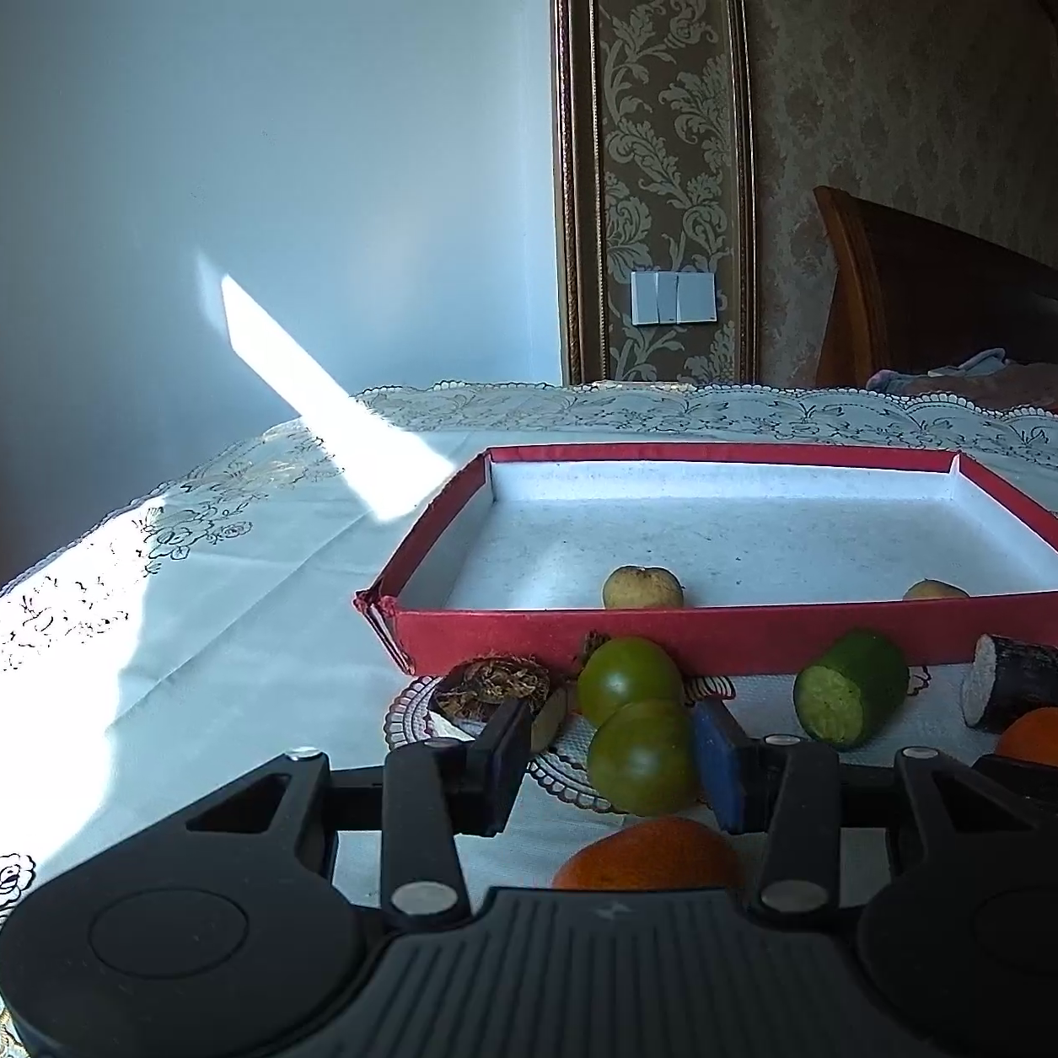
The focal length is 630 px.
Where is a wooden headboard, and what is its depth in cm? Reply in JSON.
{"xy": [924, 294], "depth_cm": 126.9}
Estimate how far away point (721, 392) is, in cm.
66.9
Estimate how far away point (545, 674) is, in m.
0.201
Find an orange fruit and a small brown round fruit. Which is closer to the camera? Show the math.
Orange fruit: at (1046, 736), depth: about 13.8 cm
Small brown round fruit: at (634, 588), depth: about 23.8 cm
Depths: 13.8 < 23.8
Closer to the camera: orange fruit
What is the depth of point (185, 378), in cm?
71.5
